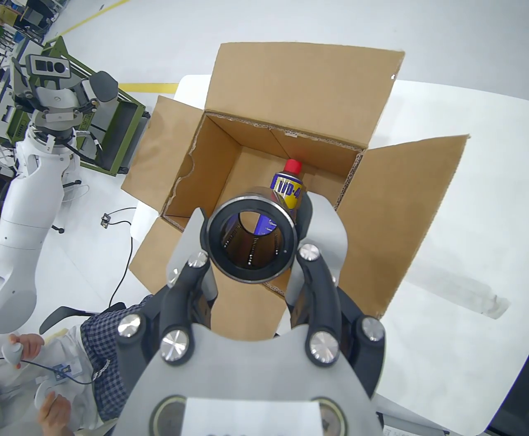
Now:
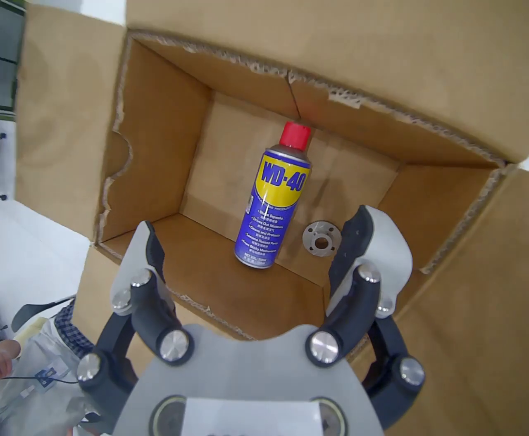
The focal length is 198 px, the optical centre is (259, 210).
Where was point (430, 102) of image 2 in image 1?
[321, 130]
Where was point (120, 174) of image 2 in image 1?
[185, 177]
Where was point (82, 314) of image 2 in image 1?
[138, 261]
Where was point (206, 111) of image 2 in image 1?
[236, 155]
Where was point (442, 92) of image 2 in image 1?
[324, 125]
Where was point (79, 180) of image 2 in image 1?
[163, 178]
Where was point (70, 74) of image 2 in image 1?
[173, 128]
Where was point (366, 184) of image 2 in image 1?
[331, 194]
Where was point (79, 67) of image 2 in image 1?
[179, 125]
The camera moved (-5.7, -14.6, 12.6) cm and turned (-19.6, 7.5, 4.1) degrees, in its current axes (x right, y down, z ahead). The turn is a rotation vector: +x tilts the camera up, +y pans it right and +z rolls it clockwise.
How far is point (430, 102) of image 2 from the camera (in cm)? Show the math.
Same point in image 1: (321, 130)
Lens distortion: too large to triangulate
Estimated depth ≈ 10.7 cm
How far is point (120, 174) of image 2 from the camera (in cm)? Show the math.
Same point in image 1: (185, 177)
Lens distortion: small
Without the rotation = (185, 177) rotated by (19.6, -7.5, -4.1) degrees = (136, 103)
Disparity in y = 103 − 174 = -71 px
Pixels from centre = 103 − 210 = -107 px
Depth = (focal length × move down − pixels from centre × move ahead) / disparity = (198 × (-14.6) − (-107) × 12.6) / (-71) = (-2890.8 − (-1348.2)) / (-71) = -1542.6 / (-71) = 21.7 cm
